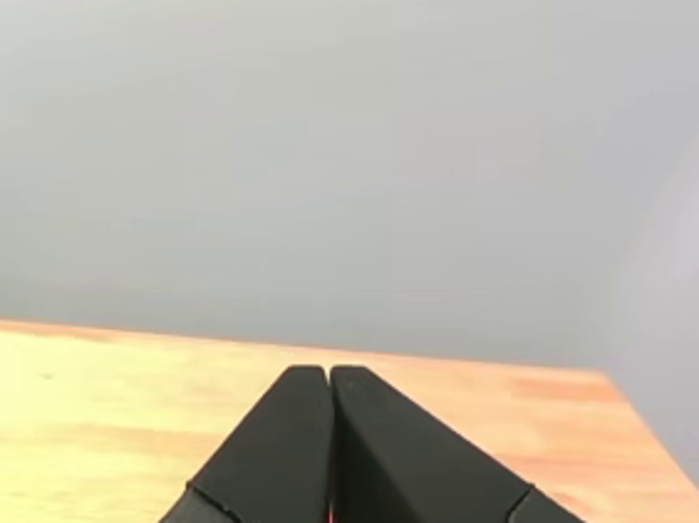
- the spot at (325, 221)-the spot at (645, 447) closer to camera: the spot at (645, 447)
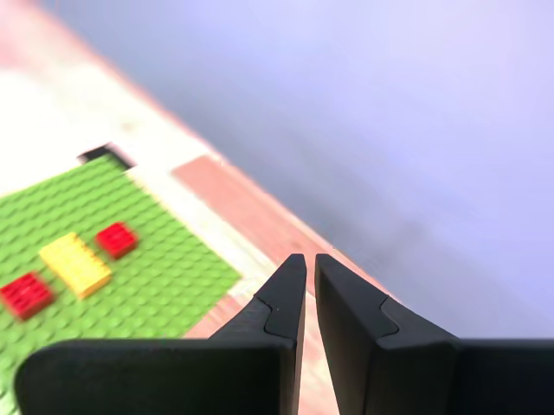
- the spot at (168, 290)-the spot at (530, 133) closer to camera: the spot at (168, 290)
